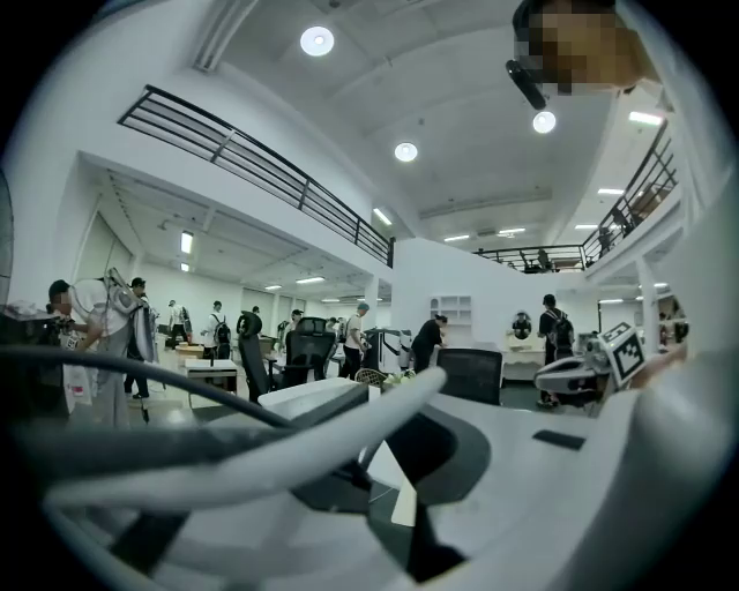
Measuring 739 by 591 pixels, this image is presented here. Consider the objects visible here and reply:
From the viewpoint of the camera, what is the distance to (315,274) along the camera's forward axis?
15.686ft

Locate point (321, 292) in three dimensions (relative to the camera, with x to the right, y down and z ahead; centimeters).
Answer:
(-160.6, -11.1, 555.7)

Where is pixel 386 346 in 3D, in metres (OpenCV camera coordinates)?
(0.299, 0.985, 3.275)

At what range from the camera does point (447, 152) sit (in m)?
3.830

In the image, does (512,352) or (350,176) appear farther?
(350,176)

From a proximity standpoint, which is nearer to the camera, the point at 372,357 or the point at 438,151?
the point at 372,357

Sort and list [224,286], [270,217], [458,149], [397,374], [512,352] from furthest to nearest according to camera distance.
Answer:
[224,286], [458,149], [512,352], [270,217], [397,374]

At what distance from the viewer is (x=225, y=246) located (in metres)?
3.105

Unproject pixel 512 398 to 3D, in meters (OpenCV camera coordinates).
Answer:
(2.304, 1.681, 2.126)

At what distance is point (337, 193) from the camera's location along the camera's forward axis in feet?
11.713

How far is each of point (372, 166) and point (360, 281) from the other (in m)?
3.306

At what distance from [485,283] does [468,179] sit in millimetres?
3682

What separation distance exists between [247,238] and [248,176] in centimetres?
132.0

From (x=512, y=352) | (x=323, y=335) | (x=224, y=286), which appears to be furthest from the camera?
(x=224, y=286)

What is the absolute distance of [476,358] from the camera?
1117 mm

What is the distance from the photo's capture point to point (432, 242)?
4394 millimetres

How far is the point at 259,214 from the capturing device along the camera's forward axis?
6.382ft

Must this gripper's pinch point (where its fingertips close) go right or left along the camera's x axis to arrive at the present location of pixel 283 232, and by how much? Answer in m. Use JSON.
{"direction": "left", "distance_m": 1.280}

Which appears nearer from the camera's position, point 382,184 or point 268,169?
point 268,169

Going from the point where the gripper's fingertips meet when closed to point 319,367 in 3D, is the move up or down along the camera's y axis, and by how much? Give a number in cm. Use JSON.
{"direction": "down", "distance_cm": 68.3}

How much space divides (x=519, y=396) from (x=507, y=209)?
20.514 feet

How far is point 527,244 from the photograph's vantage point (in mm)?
5626

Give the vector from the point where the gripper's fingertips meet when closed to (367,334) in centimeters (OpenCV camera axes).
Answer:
(-6.8, 71.0, 330.5)

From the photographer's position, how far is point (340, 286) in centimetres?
546.3

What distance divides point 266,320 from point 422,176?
715.8 cm

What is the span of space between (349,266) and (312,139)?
2992 millimetres

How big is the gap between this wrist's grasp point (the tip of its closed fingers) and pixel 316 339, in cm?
161.7
